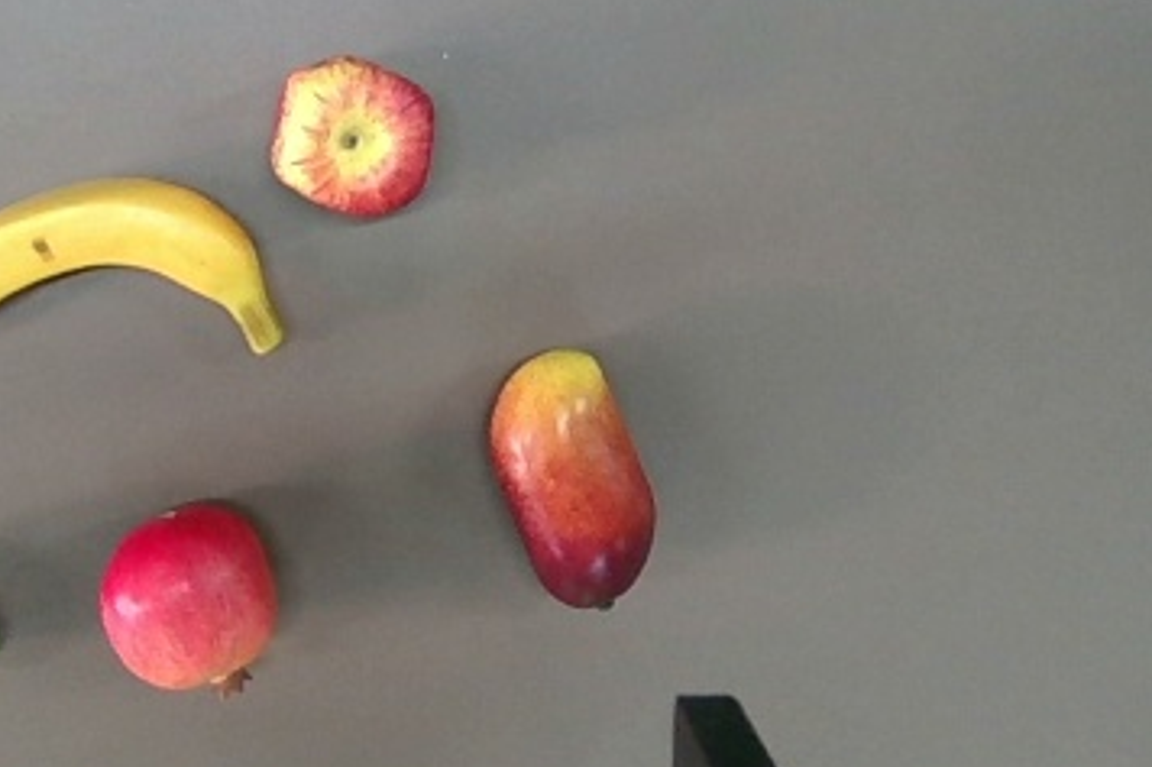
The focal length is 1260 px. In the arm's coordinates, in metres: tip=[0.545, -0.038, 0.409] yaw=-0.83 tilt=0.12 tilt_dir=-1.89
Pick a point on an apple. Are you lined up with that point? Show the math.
Apple: pixel (351, 150)
Where the gripper would land: (312, 214)
Gap right in the image ≈ 0.017 m
Gap up in the image ≈ 0.036 m
Image right, in the arm's axes = (cos(yaw), sin(yaw)) = (cos(-0.83), sin(-0.83)) = (0.675, -0.738)
Image up, in the arm's axes = (-sin(yaw), cos(yaw)) = (0.738, 0.675)
Move = gap right * image right + gap up * image up = 0.017 * (0.675, -0.738) + 0.036 * (0.738, 0.675) = (0.038, 0.012) m
New position = tip + move = (0.545, -0.038) + (0.038, 0.012) = (0.583, -0.026) m
Distance to move = sqrt(0.038^2 + 0.012^2) = 0.040 m
Lined up (within 0.02 m)? 0.040 >= 0.02, so no
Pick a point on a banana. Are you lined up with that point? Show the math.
Banana: pixel (147, 224)
Where the gripper would land: (312, 214)
Gap right in the image ≈ -0.070 m
Gap up in the image ≈ 0.003 m
Image right, in the arm's axes = (cos(yaw), sin(yaw)) = (cos(-0.83), sin(-0.83)) = (0.675, -0.738)
Image up, in the arm's axes = (-sin(yaw), cos(yaw)) = (0.738, 0.675)
Move = gap right * image right + gap up * image up = -0.070 * (0.675, -0.738) + 0.003 * (0.738, 0.675) = (-0.045, 0.054) m
New position = tip + move = (0.545, -0.038) + (-0.045, 0.054) = (0.500, 0.016) m
Distance to move = sqrt((-0.045)^2 + 0.054^2) = 0.070 m
Lined up (within 0.02 m)? 0.070 >= 0.02, so no
